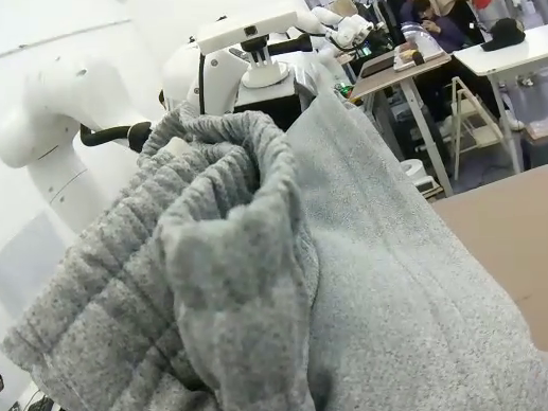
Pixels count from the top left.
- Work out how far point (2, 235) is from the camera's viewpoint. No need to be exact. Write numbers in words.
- two hundred forty-four centimetres
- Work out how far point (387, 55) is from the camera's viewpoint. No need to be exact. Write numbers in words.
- two hundred seventy centimetres
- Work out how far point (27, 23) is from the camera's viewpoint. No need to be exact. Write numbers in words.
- three hundred centimetres
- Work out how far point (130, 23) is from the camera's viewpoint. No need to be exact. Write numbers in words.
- four hundred forty-seven centimetres
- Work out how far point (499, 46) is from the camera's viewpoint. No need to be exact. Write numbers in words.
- one hundred forty-eight centimetres
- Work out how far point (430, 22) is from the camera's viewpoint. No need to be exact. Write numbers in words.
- three hundred twenty-five centimetres
